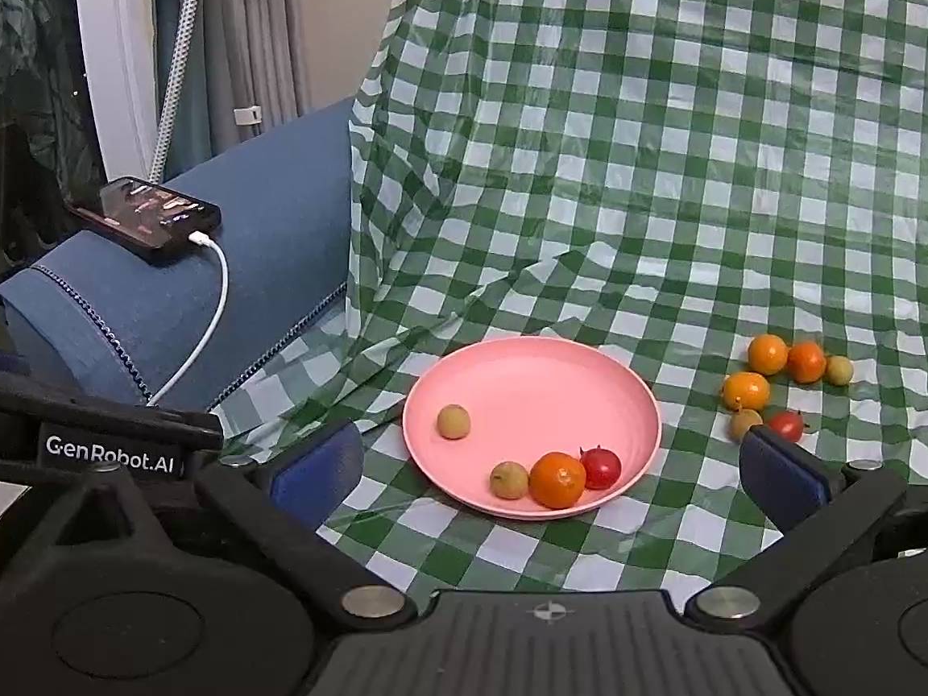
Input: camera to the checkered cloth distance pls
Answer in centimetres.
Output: 69.1 cm
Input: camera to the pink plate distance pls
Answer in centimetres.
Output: 51.0 cm
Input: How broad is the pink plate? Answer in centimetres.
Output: 19.5 cm
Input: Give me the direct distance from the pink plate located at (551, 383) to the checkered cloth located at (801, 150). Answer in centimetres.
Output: 43.7 cm
